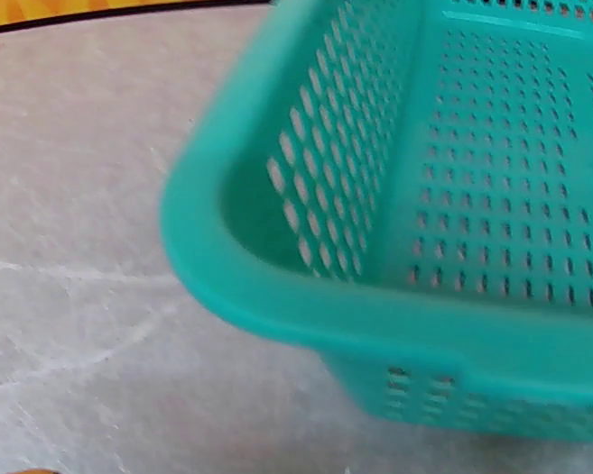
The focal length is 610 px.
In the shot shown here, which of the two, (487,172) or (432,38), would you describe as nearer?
(487,172)

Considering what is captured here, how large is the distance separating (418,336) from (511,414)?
0.262ft

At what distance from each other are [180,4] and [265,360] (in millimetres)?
309

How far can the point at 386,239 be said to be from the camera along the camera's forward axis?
0.763ft

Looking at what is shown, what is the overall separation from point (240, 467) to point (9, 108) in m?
0.255

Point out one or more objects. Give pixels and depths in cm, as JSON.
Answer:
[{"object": "teal basket", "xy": [455, 323], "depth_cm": 9.9}]

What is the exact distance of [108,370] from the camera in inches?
8.09

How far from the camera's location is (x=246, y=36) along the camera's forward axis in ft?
1.180

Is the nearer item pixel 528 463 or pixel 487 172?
pixel 528 463

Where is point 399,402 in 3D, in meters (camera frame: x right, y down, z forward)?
(0.029, 0.047, 0.166)

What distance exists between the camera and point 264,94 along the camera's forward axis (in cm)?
13.9

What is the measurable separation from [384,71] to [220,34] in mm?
156

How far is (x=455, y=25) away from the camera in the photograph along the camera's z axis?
34.4 centimetres

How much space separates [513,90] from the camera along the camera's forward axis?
0.298m

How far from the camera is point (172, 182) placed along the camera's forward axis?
0.398 feet

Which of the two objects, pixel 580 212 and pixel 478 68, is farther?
pixel 478 68

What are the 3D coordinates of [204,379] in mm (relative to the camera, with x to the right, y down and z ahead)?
(-31, 49, 202)

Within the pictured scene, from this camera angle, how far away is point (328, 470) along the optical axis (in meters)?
0.177
